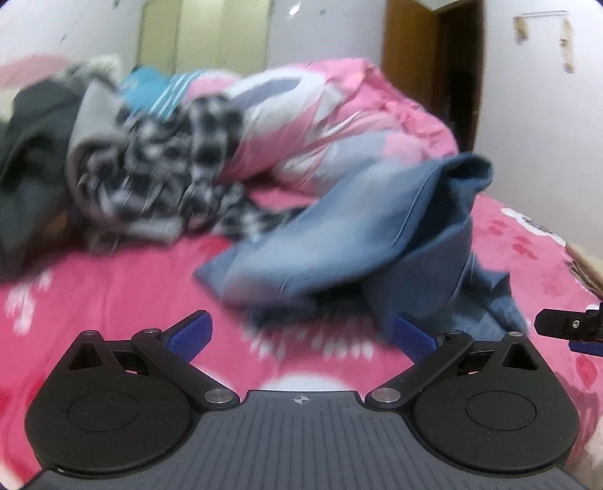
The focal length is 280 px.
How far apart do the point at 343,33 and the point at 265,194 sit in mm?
2380

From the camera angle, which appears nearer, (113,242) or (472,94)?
(113,242)

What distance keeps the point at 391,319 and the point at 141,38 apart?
8.286 feet

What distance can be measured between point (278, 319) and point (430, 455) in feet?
0.746

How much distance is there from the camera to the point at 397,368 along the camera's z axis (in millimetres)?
219

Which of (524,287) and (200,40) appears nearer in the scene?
(524,287)

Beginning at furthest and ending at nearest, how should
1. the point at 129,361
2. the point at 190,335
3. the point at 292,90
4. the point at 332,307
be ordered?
the point at 292,90 > the point at 332,307 > the point at 190,335 > the point at 129,361

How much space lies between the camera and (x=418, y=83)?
2.135 metres

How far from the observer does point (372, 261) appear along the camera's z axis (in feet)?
0.724

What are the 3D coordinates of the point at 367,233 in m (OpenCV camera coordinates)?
(0.058, -0.013, 0.249)

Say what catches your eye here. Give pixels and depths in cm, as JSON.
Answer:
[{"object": "jeans", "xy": [358, 234], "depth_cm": 25.6}, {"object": "pink quilt", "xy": [332, 124], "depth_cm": 62.2}, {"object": "bed", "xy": [124, 302], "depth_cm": 25.6}]

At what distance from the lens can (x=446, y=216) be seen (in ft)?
0.684

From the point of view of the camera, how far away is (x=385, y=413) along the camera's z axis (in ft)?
0.182

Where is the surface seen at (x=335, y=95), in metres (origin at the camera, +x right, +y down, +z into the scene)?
(0.082, -0.374, 0.616)

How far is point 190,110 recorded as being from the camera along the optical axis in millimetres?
441

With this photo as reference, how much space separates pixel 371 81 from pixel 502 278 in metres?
0.882

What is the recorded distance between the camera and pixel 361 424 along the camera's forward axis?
52 mm

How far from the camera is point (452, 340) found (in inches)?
3.39
